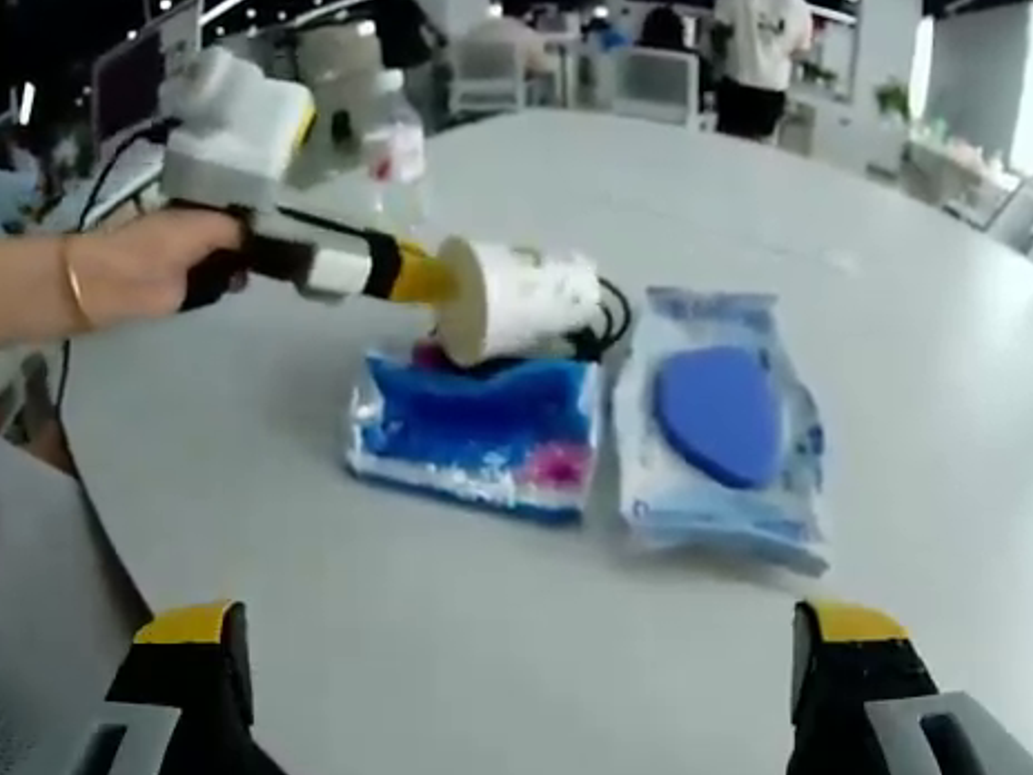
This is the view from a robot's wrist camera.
Suppose the image were accidentally flipped top-to-bottom. On which side of centre would the blue snack pack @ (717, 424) then be, right or left?
[a] left
[b] right
[b] right
Suppose the blue packet @ (504, 439) and the blue snack pack swapped positions. From the camera's view, which side of the blue packet @ (504, 439) would the blue snack pack sit on, right or left?
[a] right
[b] left
[b] left
If the white paper cup and the bottle @ (390, 145) were towed in a line straight toward the camera, would the bottle @ (390, 145) be in front?
[a] no
[b] yes
[a] no
With the blue snack pack in the right hand and the white paper cup in the left, each pinched across its width, which hand has the smaller gap between its fingers, right arm or left arm?
[a] right arm
[b] left arm
[b] left arm
If a sonar at the camera pinged, whose echo would come back last, the blue snack pack or the bottle @ (390, 145)?
[a] the blue snack pack
[b] the bottle
[b] the bottle
Sorting by position in the frame with the highest in the image listed first, which of the bottle @ (390, 145) or the white paper cup comes first?
[a] the bottle
[b] the white paper cup
[a] the bottle
